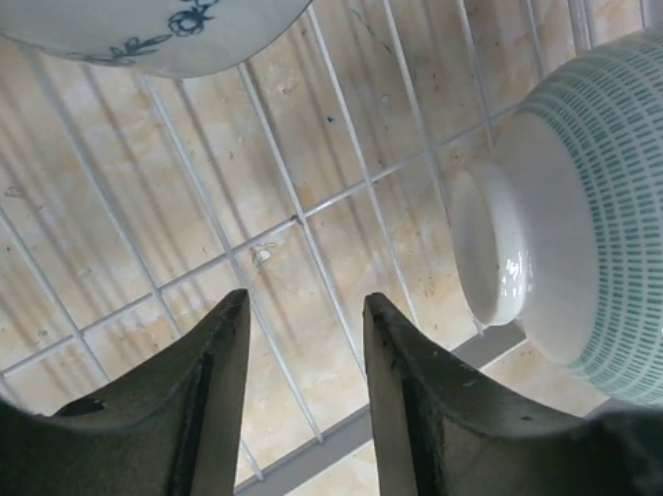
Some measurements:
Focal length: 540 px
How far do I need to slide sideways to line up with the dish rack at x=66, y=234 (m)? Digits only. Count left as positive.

0.090

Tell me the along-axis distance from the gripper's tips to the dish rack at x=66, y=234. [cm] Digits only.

4.7

